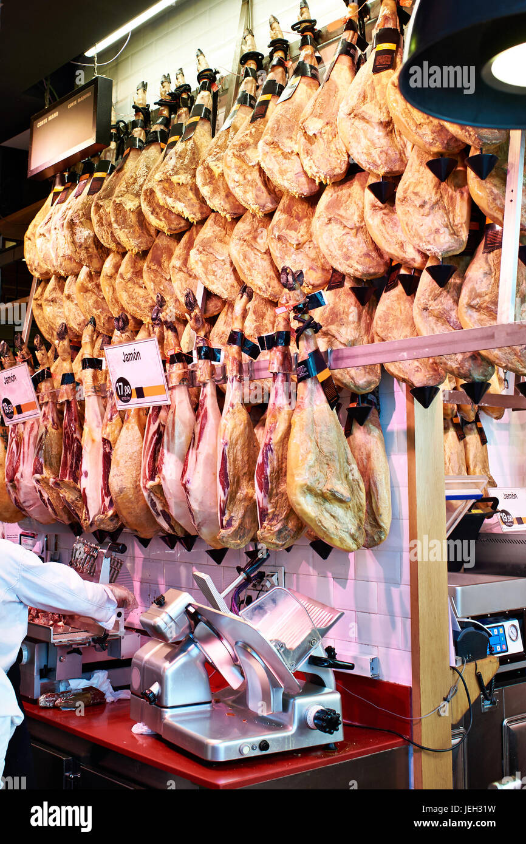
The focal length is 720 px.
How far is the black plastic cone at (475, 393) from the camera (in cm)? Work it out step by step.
Edges: (459, 387), (489, 387)
Actual size: about 11.7 cm
Apparent size = 489 - 459 = 30 px
Distance = focal length * actual size / apparent size = 720 * 11.7 / 30 = 280.8 cm
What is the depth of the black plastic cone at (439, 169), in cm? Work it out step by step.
Edges: (426, 163), (457, 163)
Actual size: about 11.9 cm
Apparent size = 457 - 426 = 31 px
Distance = focal length * actual size / apparent size = 720 * 11.9 / 31 = 276.4 cm
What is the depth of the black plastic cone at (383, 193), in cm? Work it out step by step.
Edges: (367, 186), (395, 186)
Actual size: about 12.0 cm
Apparent size = 395 - 367 = 28 px
Distance = focal length * actual size / apparent size = 720 * 12.0 / 28 = 308.6 cm
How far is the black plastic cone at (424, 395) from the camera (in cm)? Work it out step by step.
Edges: (409, 390), (439, 390)
Actual size: about 12.4 cm
Apparent size = 439 - 409 = 30 px
Distance = focal length * actual size / apparent size = 720 * 12.4 / 30 = 297.6 cm
